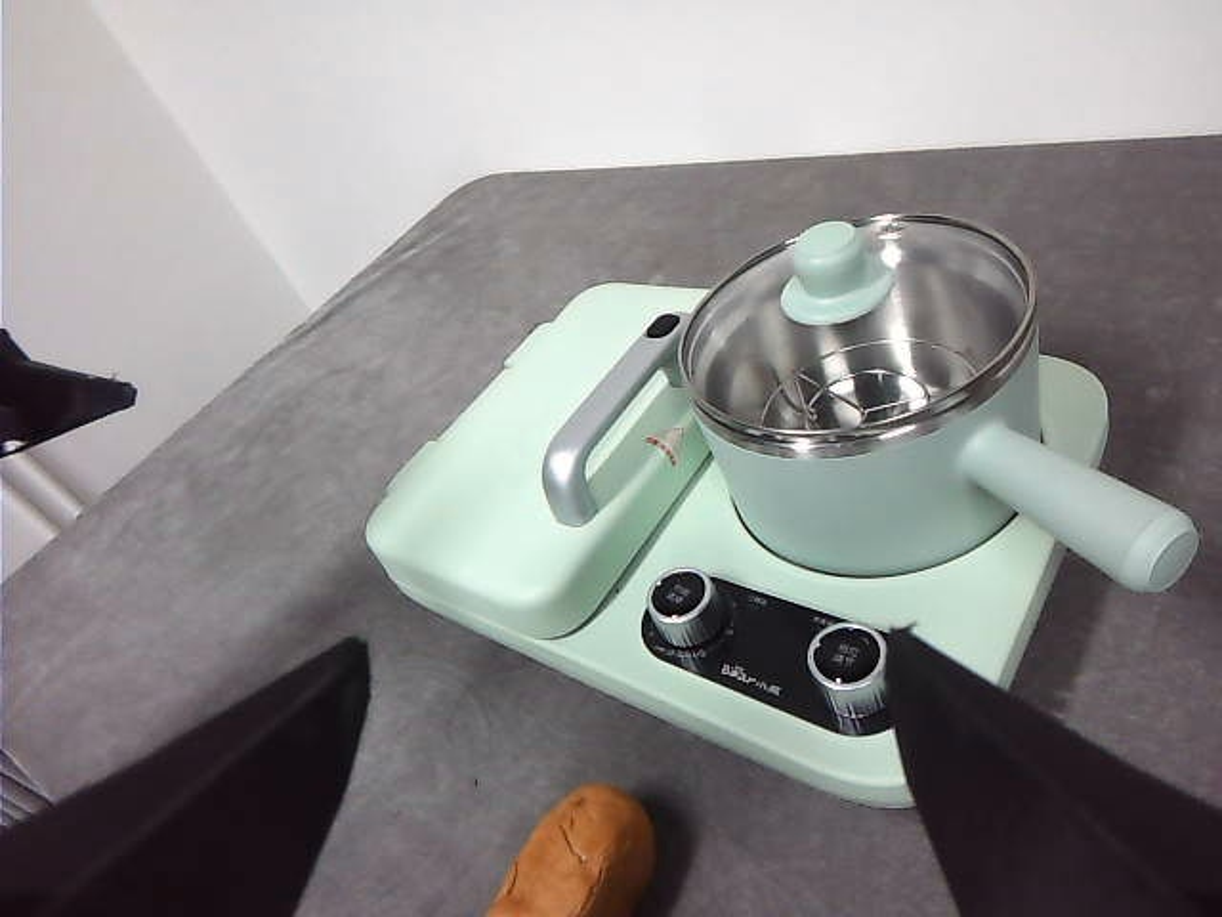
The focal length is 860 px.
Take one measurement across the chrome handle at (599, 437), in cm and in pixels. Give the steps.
Physical span ~ 13.3 cm
Opposite edges: (551, 510), (681, 314)
Span in pixels = sqrt((681 - 551)**2 + (510 - 314)**2) = 235 px
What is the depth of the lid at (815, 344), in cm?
37.1
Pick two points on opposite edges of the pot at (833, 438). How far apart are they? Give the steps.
Physical span ~ 17.7 cm
Opposite edges: (868, 576), (885, 215)
Span in pixels = sqrt((885 - 868)**2 + (576 - 215)**2) = 361 px
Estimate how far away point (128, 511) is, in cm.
81.0
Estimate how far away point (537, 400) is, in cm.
54.2
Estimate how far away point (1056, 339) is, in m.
0.545
